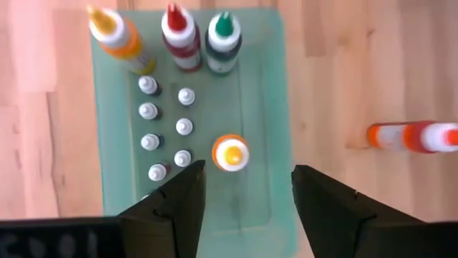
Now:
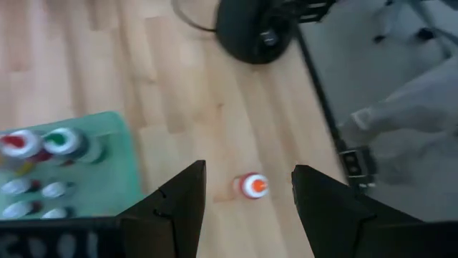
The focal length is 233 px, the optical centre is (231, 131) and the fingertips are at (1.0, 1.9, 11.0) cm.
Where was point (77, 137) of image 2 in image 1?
[239, 33]
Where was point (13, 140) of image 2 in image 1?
[177, 18]
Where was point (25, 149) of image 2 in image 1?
[184, 34]
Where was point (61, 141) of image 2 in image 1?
[227, 32]
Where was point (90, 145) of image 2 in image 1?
[239, 49]
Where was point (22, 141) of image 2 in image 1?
[184, 22]
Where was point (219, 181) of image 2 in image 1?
[354, 126]
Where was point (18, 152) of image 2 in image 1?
[173, 36]
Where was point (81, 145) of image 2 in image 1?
[236, 46]
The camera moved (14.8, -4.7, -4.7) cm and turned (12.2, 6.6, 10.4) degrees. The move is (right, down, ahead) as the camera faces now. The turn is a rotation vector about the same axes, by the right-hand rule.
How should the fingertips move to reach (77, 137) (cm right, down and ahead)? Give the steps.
In image 1: (239, 33)
Lens distortion: small
With the camera's turn undone = (239, 33) rotated by (-12.2, -6.6, -10.4) degrees = (200, 89)
Shift in x = 200 - 77 = 123 px
Pixels from centre = 200 - 231 = -31 px
Depth = (focal length * move right - pixels from centre * move ahead) / shift = (233 * 14.8 - (-31) * (-4.7)) / 123 = (3448.4 - 145.7) / 123 = 3302.7 / 123 = 26.9 cm
Right of the camera ~ -18.0 cm
Down from the camera ~ 0.7 cm
Offset = (right, down, depth) - fingertips = (-18.0, 0.7, 26.9) - (1.0, 1.9, 11.0) = (-19.0, -1.2, 15.9) cm
Would closing now pinch that exact spot? no
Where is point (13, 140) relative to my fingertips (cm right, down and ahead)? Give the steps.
In image 1: (177, 18)
Lens distortion: small
With the camera's turn undone = (177, 18) rotated by (-12.2, -6.6, -10.4) degrees = (138, 84)
Shift in x = 138 - 13 = 125 px
Pixels from centre = 138 - 231 = -93 px
Depth = (focal length * move right - pixels from centre * move ahead) / shift = (233 * 14.8 - (-93) * (-4.7)) / 125 = (3448.4 - 437.1) / 125 = 3011.3 / 125 = 24.1 cm
Right of the camera ~ -22.9 cm
Down from the camera ~ 1.0 cm
Offset = (right, down, depth) - fingertips = (-22.9, 1.0, 24.1) - (1.0, 1.9, 11.0) = (-23.9, -0.9, 13.1) cm
Would closing now pinch that exact spot? no
